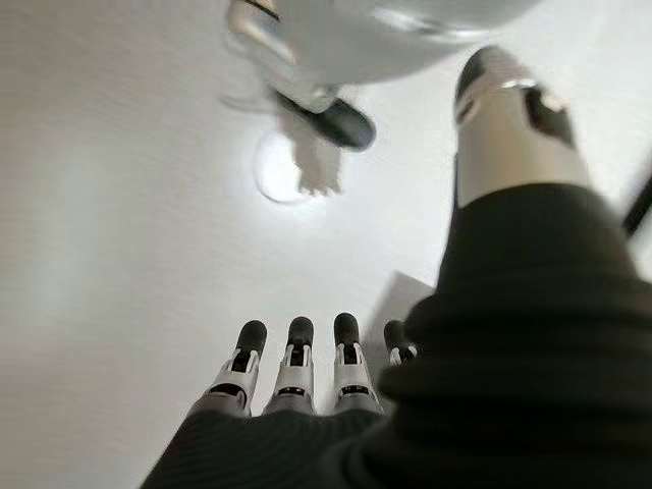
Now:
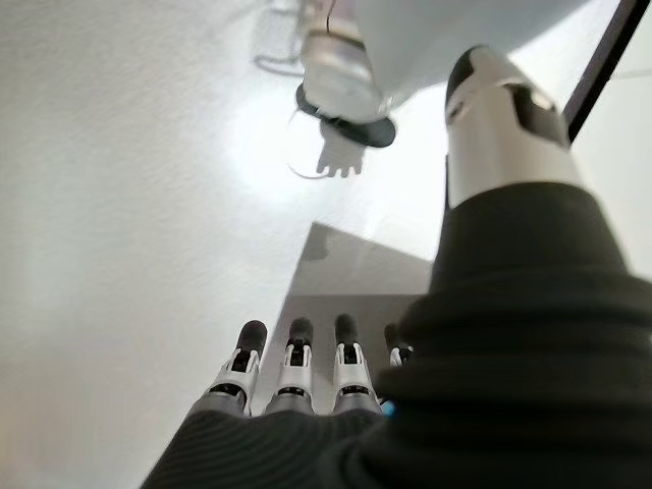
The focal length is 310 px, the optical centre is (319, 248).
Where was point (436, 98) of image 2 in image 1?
hidden
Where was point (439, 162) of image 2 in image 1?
hidden
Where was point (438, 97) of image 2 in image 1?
hidden
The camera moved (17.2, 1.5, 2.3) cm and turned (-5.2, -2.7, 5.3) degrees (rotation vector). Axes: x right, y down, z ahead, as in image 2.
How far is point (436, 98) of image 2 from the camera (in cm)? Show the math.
Match in image 1: hidden, so can't triangulate
Estimated depth ≈ 47.1 cm
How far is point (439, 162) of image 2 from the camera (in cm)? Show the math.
Match in image 1: hidden, so can't triangulate
Estimated depth ≈ 50.5 cm
